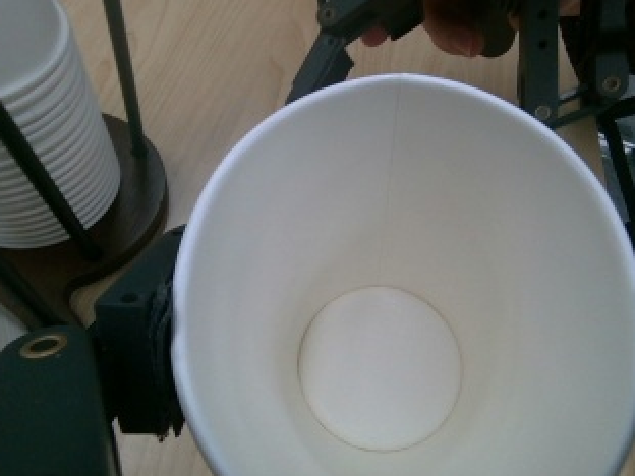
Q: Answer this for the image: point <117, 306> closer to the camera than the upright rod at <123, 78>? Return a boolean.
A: True
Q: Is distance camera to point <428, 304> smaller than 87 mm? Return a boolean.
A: False
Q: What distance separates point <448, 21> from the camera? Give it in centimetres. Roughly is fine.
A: 18 cm
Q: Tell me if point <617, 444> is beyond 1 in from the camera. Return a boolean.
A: True
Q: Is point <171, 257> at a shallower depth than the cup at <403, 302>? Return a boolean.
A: True
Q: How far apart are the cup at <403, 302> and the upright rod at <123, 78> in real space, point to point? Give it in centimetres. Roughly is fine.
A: 16 cm
